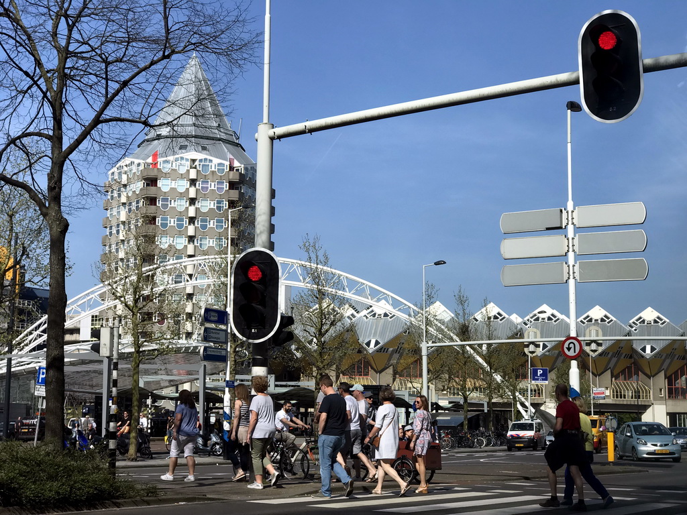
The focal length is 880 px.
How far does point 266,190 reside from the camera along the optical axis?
13.2 meters

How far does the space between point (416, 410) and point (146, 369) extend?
31.8 metres

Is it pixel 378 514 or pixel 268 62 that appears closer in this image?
pixel 378 514

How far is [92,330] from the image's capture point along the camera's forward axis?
19781 mm

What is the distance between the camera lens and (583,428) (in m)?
17.4

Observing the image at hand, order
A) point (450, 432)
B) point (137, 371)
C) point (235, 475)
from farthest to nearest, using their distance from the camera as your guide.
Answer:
1. point (450, 432)
2. point (137, 371)
3. point (235, 475)

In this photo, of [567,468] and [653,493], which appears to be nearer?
[567,468]

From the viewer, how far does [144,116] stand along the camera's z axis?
1614 cm

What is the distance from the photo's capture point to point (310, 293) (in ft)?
168

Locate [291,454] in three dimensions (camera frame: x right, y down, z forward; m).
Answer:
(-1.03, 3.89, 17.36)

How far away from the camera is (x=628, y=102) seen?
27.4 feet

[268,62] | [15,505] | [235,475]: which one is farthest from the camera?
[235,475]

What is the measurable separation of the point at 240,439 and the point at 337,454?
2691 millimetres

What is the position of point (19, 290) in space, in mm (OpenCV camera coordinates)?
(-12587, 1291, 34188)

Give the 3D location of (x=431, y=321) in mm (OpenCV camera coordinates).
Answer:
(6353, 4614, 63312)

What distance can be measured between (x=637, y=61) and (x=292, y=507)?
22.7ft

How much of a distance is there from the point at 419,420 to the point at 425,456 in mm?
1036

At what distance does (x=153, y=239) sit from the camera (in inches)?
1518

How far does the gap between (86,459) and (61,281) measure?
3499 millimetres

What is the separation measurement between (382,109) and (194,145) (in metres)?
6.69

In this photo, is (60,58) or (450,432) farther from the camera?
(450,432)

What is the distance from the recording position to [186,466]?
85.9ft

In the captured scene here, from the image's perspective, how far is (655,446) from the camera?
30.0m
